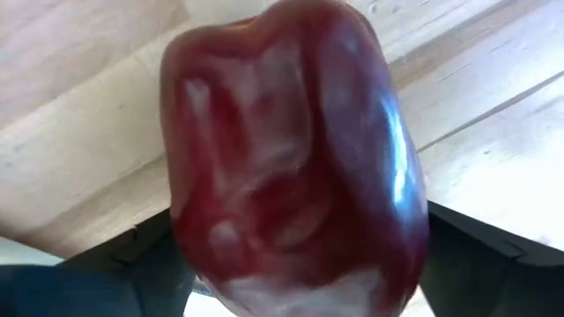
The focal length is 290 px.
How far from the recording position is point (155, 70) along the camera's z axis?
87 mm

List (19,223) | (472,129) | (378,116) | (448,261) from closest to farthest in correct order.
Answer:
1. (378,116)
2. (448,261)
3. (19,223)
4. (472,129)

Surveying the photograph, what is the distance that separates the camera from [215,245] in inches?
2.42

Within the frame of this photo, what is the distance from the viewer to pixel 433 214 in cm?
8.2

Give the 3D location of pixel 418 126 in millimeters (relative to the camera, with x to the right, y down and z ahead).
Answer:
(58, -13, 121)

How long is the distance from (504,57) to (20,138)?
176mm

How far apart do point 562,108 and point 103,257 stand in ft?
0.638

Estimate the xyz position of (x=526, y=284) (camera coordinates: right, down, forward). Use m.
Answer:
(0.048, 0.025, 0.055)

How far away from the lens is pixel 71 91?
8.5 cm

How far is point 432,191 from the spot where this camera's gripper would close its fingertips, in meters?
0.073

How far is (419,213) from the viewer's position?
0.213 ft

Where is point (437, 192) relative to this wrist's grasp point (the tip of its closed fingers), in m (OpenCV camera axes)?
(0.069, -0.001, 0.035)

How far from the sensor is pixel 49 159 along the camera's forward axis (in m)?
0.092

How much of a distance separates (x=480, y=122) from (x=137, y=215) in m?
0.151

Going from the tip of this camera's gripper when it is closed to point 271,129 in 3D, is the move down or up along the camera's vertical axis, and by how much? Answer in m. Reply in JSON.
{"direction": "up", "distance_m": 0.024}

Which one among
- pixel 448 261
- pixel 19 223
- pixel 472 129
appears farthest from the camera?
pixel 472 129

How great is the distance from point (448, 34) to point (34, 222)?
164 millimetres

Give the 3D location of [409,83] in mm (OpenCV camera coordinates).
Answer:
(50, -29, 110)

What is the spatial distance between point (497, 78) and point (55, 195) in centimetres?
17.6

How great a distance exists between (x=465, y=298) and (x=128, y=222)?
4.45 inches

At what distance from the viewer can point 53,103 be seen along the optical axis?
3.34 inches

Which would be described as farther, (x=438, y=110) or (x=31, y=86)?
(x=438, y=110)

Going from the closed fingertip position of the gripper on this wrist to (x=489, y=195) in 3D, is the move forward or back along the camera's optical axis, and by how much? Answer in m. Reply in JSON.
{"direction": "forward", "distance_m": 0.046}

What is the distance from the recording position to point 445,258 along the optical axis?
7.8 centimetres

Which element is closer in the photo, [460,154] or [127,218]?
[127,218]

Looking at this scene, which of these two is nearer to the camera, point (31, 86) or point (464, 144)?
point (31, 86)

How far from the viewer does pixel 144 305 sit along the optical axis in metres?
0.065
